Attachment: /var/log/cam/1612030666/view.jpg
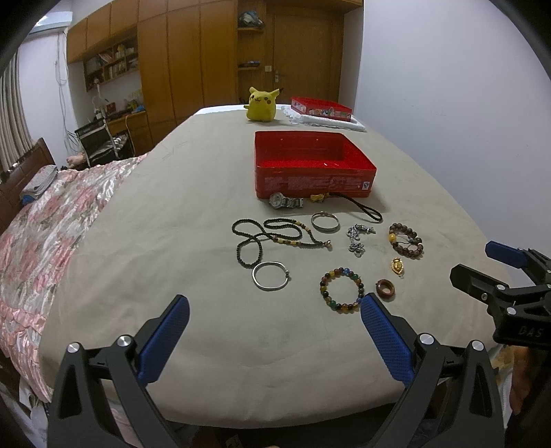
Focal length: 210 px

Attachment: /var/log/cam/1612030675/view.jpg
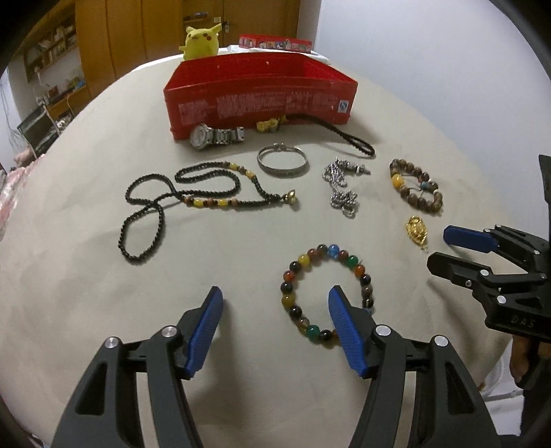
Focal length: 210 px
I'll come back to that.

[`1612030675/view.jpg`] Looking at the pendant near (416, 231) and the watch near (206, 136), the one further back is the watch.
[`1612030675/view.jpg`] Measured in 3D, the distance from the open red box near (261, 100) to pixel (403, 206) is 7.6 inches.
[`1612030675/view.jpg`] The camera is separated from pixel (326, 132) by 9.5 inches.
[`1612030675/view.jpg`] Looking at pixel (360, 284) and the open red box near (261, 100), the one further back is the open red box near (261, 100).
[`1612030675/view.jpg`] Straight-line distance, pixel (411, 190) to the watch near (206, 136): 9.0 inches.
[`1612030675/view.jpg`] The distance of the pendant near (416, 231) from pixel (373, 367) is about 5.7 inches.
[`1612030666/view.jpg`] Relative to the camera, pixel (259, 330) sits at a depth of 8.8 inches.
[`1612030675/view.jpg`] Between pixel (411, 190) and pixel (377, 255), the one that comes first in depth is pixel (377, 255).
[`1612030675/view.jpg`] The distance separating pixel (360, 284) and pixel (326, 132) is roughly 7.8 inches.
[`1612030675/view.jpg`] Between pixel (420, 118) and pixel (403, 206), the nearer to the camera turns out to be pixel (403, 206).
